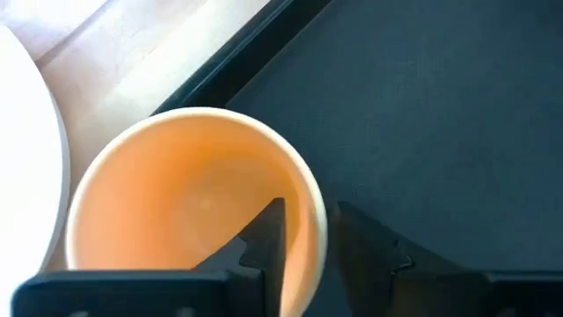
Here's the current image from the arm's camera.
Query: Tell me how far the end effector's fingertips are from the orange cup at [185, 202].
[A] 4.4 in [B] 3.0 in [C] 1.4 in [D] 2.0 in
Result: B
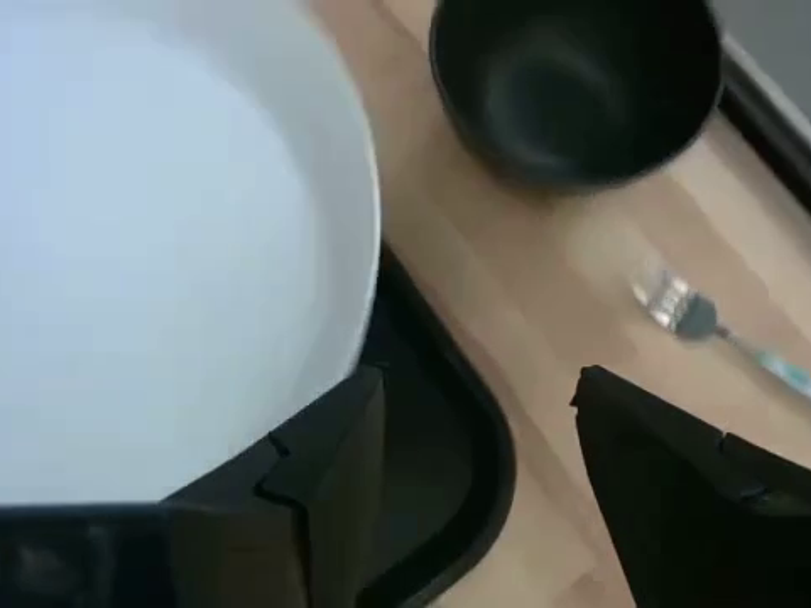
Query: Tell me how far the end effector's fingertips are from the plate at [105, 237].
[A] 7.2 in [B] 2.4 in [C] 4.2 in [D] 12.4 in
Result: A
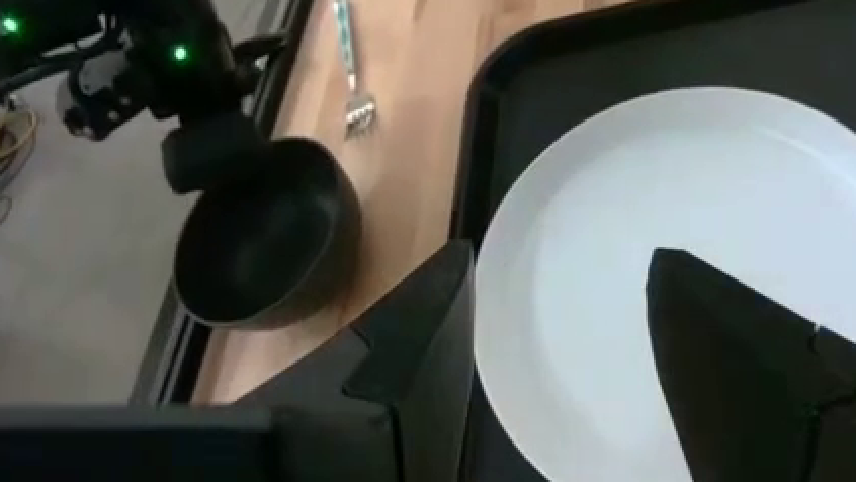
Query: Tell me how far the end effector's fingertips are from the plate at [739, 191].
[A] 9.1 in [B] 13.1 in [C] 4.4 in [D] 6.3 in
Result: B
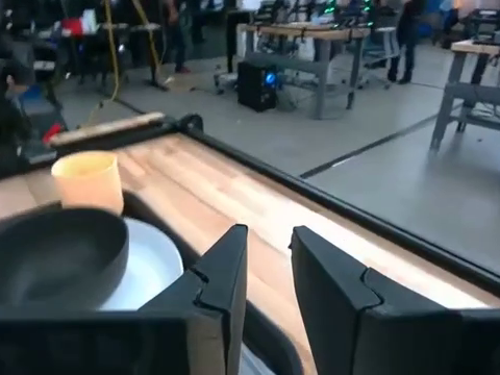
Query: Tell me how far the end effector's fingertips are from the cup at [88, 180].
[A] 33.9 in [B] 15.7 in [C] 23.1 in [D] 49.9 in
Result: B
